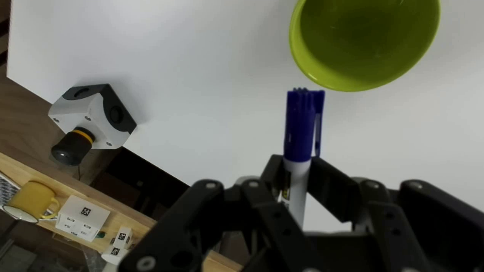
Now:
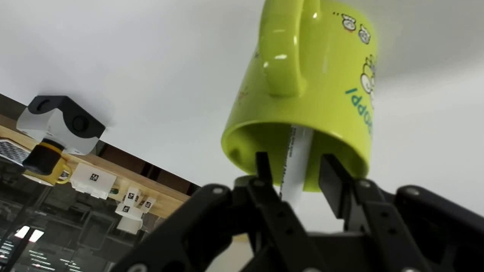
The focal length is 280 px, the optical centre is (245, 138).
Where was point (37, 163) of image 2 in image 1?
[69, 147]
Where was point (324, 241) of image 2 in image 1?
on the gripper
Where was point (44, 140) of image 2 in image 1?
[77, 128]
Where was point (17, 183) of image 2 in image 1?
out of view
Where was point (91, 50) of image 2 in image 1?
[164, 17]
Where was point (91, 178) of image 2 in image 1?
[82, 212]
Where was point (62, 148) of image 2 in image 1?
[94, 139]
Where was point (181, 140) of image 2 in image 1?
[221, 132]
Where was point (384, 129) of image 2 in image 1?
[443, 89]
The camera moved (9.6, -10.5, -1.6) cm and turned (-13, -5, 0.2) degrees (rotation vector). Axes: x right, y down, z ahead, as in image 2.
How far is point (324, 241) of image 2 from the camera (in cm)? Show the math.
Same point in image 1: it moves with the camera, so can't triangulate
Estimated depth ≈ 9.3 cm
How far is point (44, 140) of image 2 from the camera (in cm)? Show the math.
Same point in image 1: (77, 128)
Lens distortion: small
Without the rotation = (77, 128) rotated by (13, 5, -0.2) degrees = (104, 65)
Shift in y = 65 - 140 = -75 px
Pixels from centre = 65 - 138 = -73 px
Depth = (focal length * move down - pixels from centre * move ahead) / shift = (280 * (-10.5) - (-73) * (-1.6)) / (-75) = (-2940 - 116.8) / (-75) = -3056.8 / (-75) = 40.8 cm
